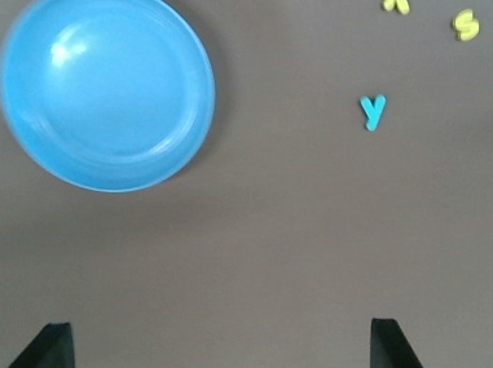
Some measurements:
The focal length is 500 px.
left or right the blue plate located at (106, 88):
left
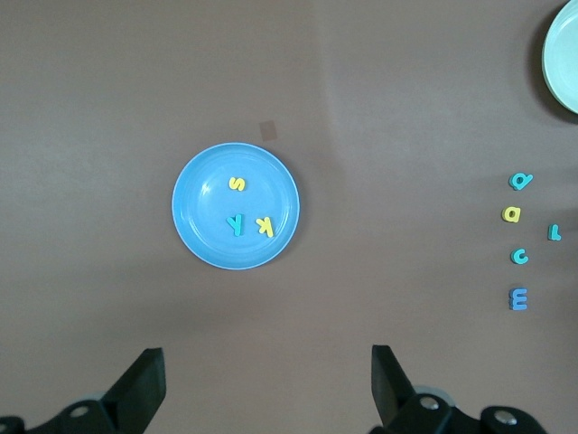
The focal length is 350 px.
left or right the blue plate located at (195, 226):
left
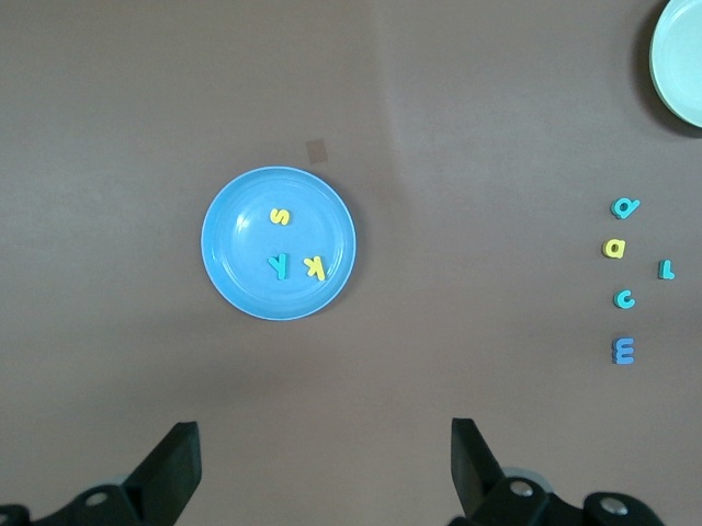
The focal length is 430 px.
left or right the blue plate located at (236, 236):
left
